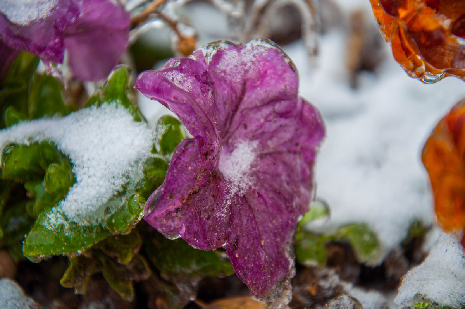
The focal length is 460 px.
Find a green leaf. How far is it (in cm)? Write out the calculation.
Pixel: (81, 234)
Edges: (23, 248), (142, 207)
Size in the image = sqrt((142 - 23)^2 + (248 - 207)^2) = 126 px
True size: about 3.2 cm
Distance = focal length * true size / size in the image = 460 * 3.2 / 126 = 11.7 cm
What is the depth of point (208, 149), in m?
0.113
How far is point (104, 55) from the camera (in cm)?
15.1
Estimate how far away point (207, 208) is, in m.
0.114
